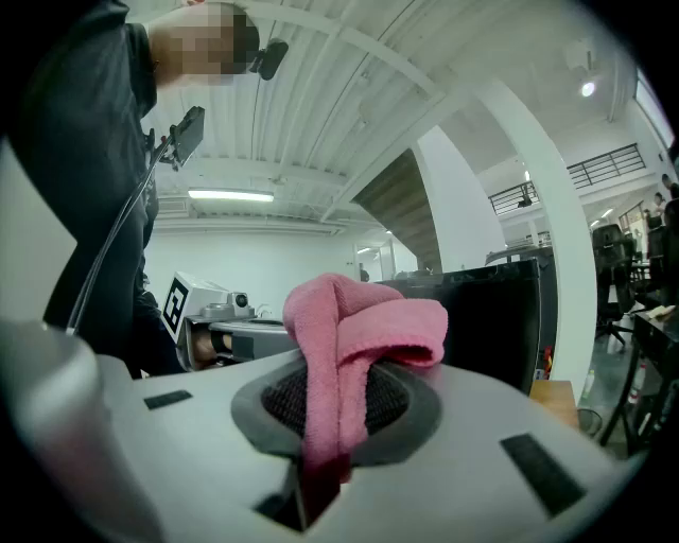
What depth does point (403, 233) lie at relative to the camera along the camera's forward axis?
9.554ft

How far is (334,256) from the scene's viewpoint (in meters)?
3.914

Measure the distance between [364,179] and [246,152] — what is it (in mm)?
1584

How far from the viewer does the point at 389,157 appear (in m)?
1.624

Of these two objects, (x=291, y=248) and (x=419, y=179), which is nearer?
(x=419, y=179)

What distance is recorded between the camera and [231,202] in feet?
8.207

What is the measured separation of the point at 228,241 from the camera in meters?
2.873

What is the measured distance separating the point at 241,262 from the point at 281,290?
1002mm

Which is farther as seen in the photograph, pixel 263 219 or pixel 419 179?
pixel 263 219

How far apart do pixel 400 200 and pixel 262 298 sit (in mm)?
3125

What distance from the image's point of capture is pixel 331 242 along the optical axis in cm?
391.6

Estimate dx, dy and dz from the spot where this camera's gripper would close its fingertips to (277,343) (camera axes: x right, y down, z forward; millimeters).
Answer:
(-45, 13, 21)

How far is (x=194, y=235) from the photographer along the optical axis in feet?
8.377

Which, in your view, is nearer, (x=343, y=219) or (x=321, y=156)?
(x=321, y=156)

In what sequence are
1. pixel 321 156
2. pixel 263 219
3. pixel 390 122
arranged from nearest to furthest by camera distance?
pixel 390 122, pixel 321 156, pixel 263 219

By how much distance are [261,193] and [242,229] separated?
53.96 inches

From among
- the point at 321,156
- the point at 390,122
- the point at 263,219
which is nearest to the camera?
the point at 390,122

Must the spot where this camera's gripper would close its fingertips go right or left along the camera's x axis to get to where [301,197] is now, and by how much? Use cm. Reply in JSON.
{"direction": "left", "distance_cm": 63.8}

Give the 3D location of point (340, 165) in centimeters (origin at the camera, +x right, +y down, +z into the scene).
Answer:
(4.2, -147.6, 208.7)

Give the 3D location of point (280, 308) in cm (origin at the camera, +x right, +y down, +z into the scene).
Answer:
(-117.9, 83.9, 318.6)

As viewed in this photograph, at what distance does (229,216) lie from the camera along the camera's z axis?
9.270 feet

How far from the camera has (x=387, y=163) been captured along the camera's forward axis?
68.18 inches

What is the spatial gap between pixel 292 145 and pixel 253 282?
252.7cm

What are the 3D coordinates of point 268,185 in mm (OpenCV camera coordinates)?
(-1079, -1315, 2262)

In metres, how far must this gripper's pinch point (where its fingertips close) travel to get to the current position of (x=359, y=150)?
2.342

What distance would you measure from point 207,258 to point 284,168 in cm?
229.6
